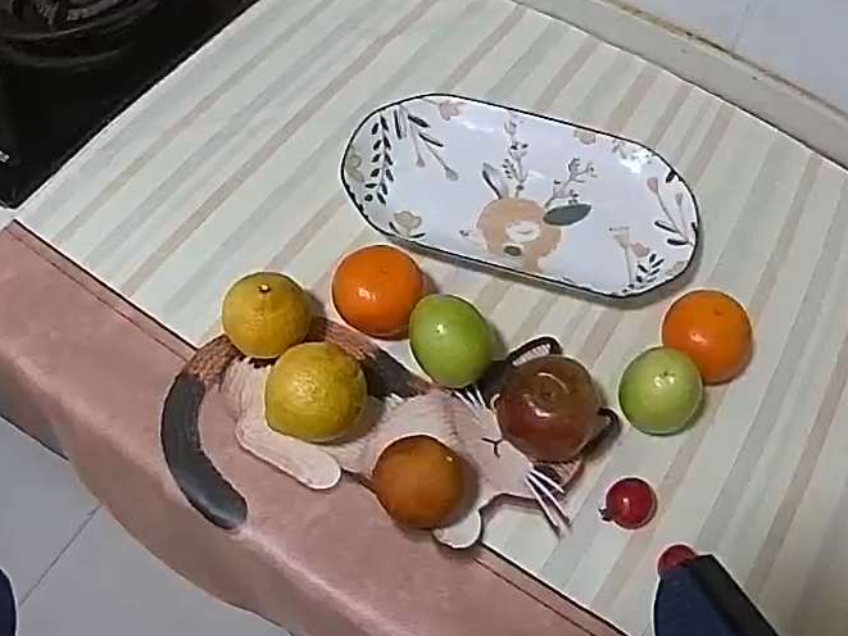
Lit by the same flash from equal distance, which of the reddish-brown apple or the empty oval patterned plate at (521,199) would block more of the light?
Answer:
The empty oval patterned plate
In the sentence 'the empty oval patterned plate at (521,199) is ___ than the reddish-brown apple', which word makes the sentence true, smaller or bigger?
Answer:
Bigger
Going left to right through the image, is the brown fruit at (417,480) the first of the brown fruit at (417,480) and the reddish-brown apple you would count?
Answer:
Yes
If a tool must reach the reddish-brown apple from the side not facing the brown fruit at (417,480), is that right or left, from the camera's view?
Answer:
Right
